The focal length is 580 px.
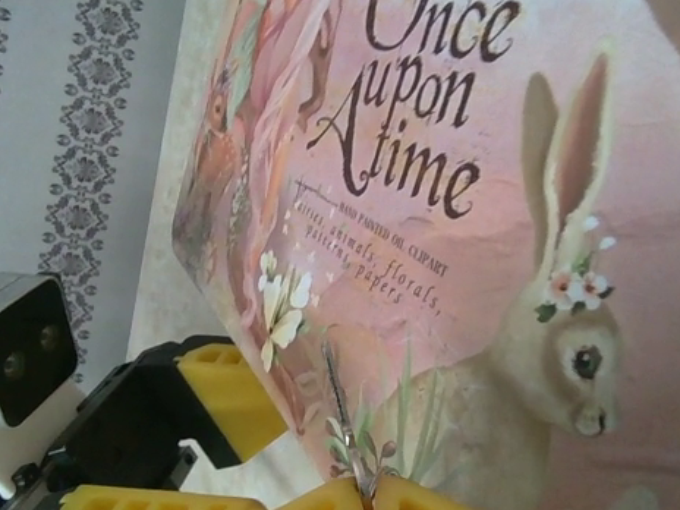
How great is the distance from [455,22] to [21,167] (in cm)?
70.4

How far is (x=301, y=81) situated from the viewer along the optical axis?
0.169m

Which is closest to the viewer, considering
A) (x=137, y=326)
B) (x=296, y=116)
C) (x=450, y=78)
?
(x=450, y=78)

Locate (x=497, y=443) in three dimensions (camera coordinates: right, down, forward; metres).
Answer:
(0.026, 0.031, 0.091)

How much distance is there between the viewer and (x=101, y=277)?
75.5 centimetres

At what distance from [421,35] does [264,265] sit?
7.9 centimetres

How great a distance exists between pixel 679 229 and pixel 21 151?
756 millimetres

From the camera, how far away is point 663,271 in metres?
0.076

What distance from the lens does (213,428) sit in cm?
25.4

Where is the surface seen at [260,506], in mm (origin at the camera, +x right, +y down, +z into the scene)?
(-25, 78, 175)

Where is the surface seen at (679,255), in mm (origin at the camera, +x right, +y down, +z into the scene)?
(45, 0, 75)

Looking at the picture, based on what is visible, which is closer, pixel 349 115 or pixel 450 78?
pixel 450 78

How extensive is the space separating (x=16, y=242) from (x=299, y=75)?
0.654m

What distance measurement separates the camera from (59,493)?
186 millimetres

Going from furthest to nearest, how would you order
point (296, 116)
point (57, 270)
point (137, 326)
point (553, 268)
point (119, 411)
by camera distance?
point (57, 270) > point (137, 326) > point (119, 411) > point (296, 116) > point (553, 268)

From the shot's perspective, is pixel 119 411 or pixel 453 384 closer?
pixel 453 384

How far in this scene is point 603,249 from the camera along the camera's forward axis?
0.270ft

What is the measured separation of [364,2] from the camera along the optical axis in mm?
146

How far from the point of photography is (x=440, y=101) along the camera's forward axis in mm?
117

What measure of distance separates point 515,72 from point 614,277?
0.043 meters

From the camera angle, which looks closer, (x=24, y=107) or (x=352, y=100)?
(x=352, y=100)

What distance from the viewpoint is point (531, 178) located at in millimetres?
95

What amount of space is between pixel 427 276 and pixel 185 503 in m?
0.116
